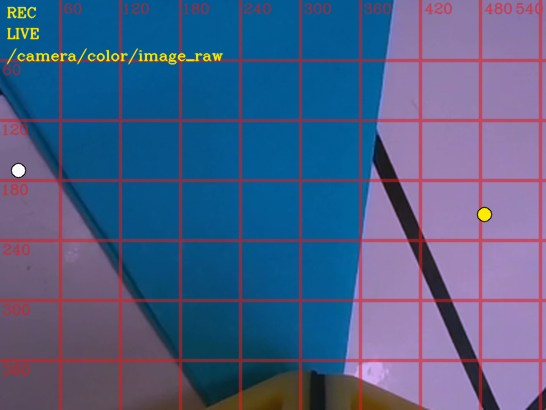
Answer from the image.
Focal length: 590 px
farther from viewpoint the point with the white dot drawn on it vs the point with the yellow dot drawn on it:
the point with the yellow dot drawn on it
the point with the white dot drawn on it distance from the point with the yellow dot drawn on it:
9 centimetres
